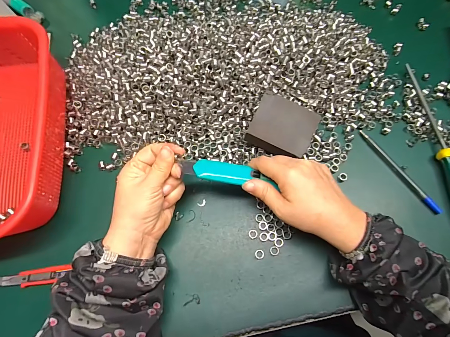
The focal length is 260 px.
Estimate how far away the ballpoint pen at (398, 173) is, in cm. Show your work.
Edges: (358, 132), (440, 213)
True size across the line of sight ≈ 15.3 cm
Size in the image = √((440 - 358)² + (213 - 132)²) = 115 px
Depth = focal length × true size / size in the image = 260 × 15.3 / 115 = 34.6 cm
